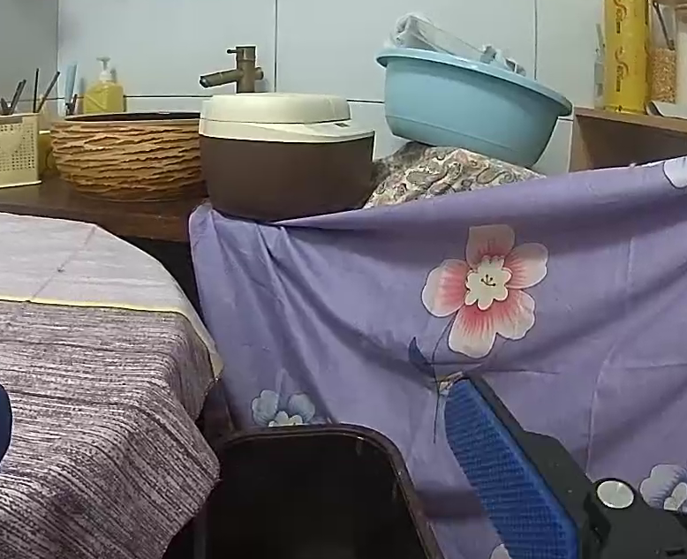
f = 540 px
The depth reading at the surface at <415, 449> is 67.6 centimetres.
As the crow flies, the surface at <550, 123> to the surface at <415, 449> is 54.6 centimetres.
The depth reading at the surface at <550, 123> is 82.5 centimetres.
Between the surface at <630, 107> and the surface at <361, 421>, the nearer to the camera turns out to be the surface at <361, 421>.
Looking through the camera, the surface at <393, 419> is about 69.6 centimetres away.
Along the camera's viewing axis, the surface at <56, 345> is 39.3 centimetres out.
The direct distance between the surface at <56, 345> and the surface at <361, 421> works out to 42.8 centimetres.
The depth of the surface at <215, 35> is 114.2 centimetres.
